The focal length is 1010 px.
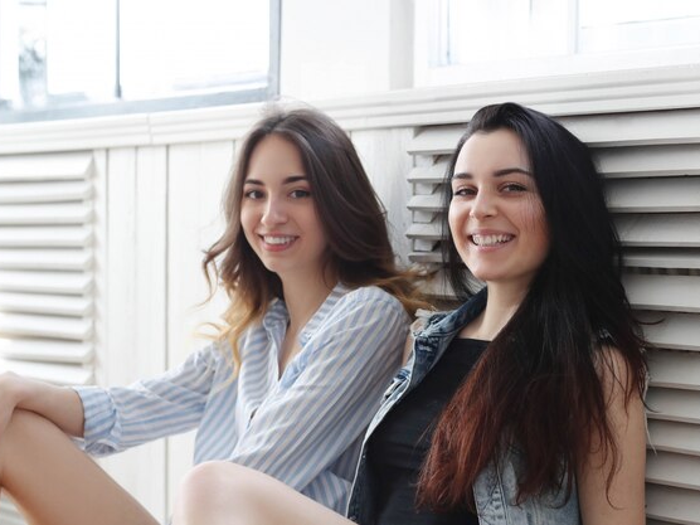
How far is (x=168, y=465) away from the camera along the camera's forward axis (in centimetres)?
222

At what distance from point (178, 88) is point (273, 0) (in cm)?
40

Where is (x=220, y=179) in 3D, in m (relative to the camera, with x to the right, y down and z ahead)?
(-0.27, -0.17, 2.09)

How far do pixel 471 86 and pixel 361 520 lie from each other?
716 millimetres

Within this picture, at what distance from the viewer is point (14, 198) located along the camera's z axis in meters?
2.39

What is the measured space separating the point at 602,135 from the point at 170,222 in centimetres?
106

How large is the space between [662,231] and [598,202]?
11 centimetres

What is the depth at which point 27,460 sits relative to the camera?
1.64 m

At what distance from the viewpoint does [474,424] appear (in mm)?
1331

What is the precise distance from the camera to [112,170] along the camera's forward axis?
2.28 metres

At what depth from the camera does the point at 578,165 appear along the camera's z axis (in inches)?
55.9

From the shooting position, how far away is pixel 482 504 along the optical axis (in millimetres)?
1341

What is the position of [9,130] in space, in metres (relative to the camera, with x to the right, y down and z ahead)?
(-0.81, -0.31, 2.40)

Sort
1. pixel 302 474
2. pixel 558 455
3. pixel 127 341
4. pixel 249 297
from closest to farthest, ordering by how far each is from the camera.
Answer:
pixel 558 455 → pixel 302 474 → pixel 249 297 → pixel 127 341

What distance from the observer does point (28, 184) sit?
2389 mm

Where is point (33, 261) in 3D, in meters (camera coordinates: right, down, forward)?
(-0.74, 0.00, 2.37)

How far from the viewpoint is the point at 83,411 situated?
1.77 m

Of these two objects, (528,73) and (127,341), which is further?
(127,341)

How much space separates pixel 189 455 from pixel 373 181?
76 centimetres

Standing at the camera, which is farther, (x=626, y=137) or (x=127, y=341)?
(x=127, y=341)

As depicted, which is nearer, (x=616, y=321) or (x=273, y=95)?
(x=616, y=321)

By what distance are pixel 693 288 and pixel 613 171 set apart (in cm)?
20

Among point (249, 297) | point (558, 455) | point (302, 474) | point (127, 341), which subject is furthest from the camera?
point (127, 341)
